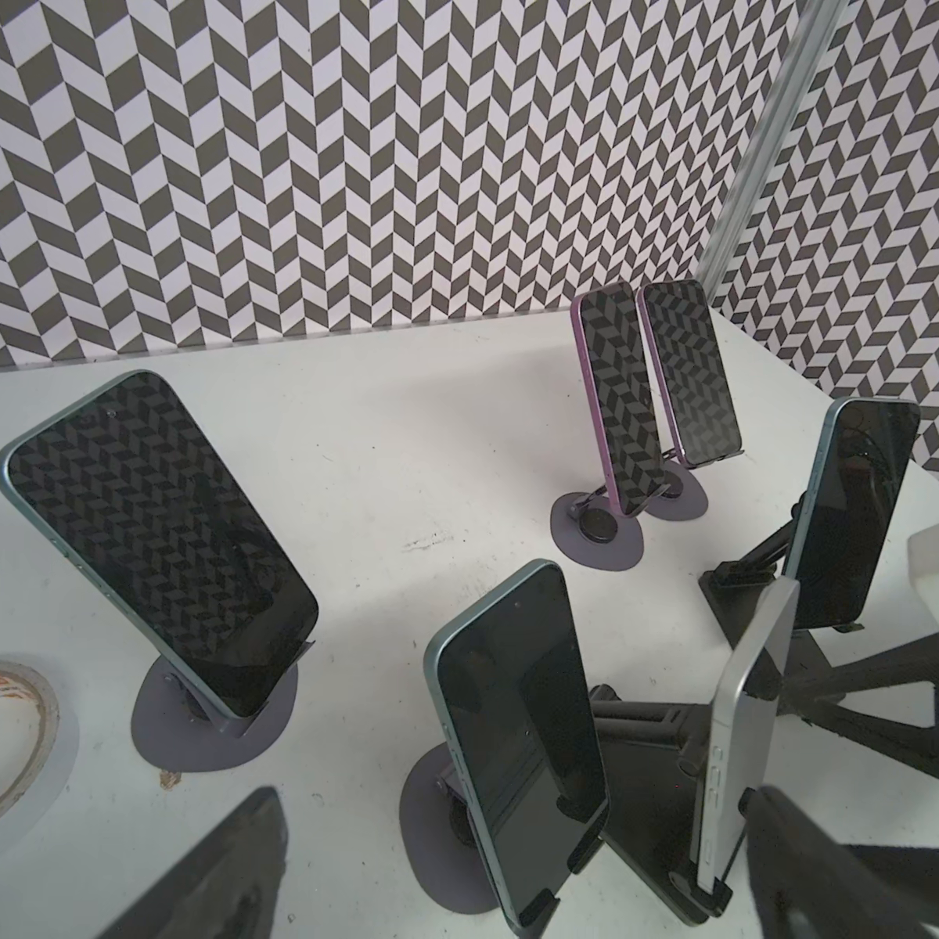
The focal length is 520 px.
> Estimate the actual length of the phone at pixel column 116, row 477. Report lengths in cm.
About 15.0 cm.
> The grey round stand at pixel column 445, row 862 to the phone at pixel column 116, row 477, how far, in cm?
About 22.8 cm.
> Can you see whether the phone at pixel column 116, row 477 or the grey round stand at pixel column 445, row 862 is farther from the camera?
The grey round stand.
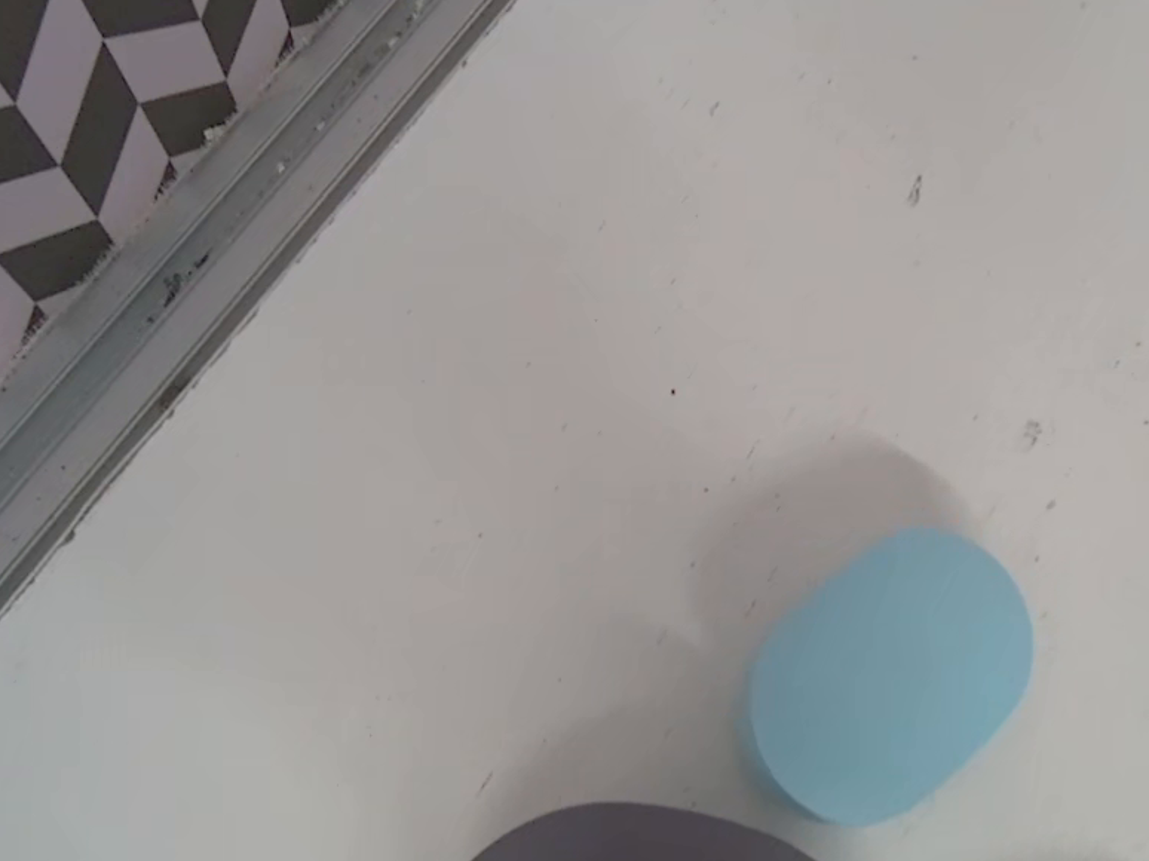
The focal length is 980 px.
> Estimate the actual length of the pale blue oval case at pixel column 886, row 676. Report lengths in cm.
About 6.0 cm.
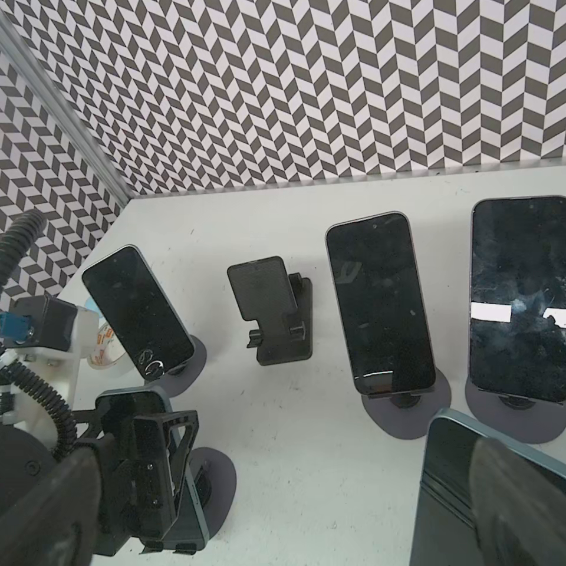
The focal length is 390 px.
> Estimate the actual length of the dark phone at pixel column 119, row 280. Report lengths in cm.
About 14.6 cm.
